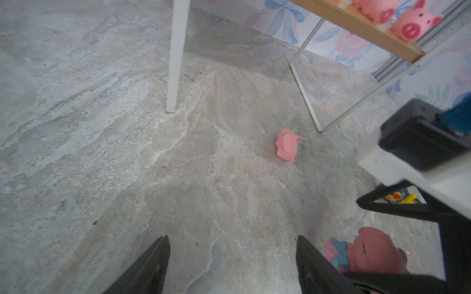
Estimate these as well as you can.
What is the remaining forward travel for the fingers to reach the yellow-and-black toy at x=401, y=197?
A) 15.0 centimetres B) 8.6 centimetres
A) 15.0 centimetres
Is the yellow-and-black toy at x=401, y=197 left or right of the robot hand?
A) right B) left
A) right
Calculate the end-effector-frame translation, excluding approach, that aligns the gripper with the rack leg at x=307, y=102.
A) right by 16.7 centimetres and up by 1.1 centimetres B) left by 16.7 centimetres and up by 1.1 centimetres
A) right by 16.7 centimetres and up by 1.1 centimetres
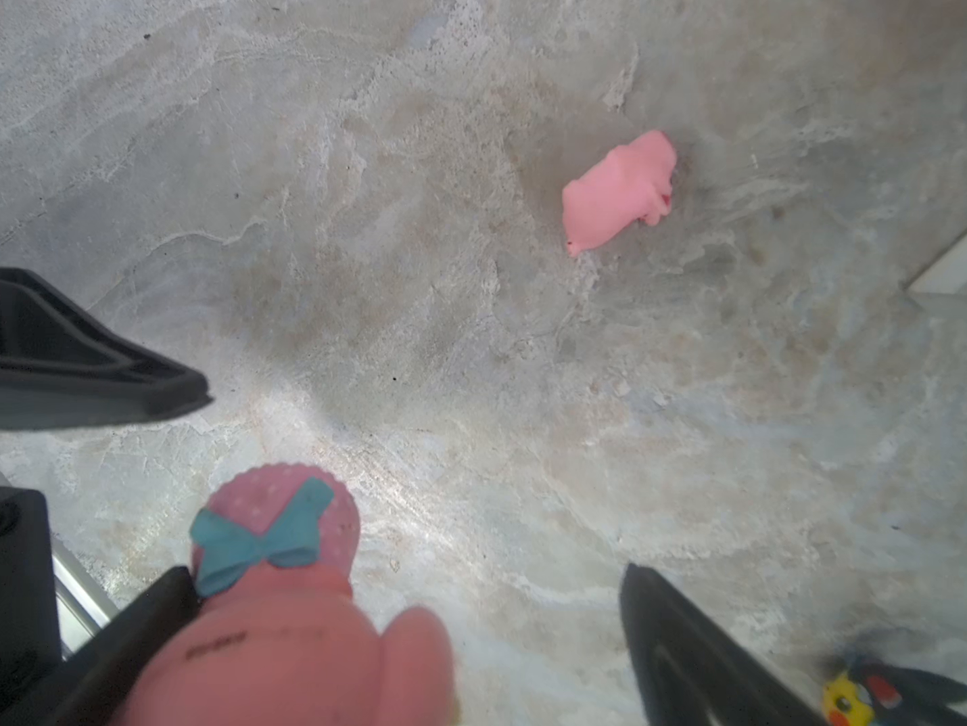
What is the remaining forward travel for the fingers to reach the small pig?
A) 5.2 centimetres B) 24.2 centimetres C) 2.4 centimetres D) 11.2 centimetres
D) 11.2 centimetres
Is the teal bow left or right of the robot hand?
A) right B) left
B) left
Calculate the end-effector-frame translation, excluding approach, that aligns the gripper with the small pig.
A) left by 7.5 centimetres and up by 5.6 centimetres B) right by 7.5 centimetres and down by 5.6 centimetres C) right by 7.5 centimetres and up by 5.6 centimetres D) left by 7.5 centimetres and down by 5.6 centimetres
C) right by 7.5 centimetres and up by 5.6 centimetres
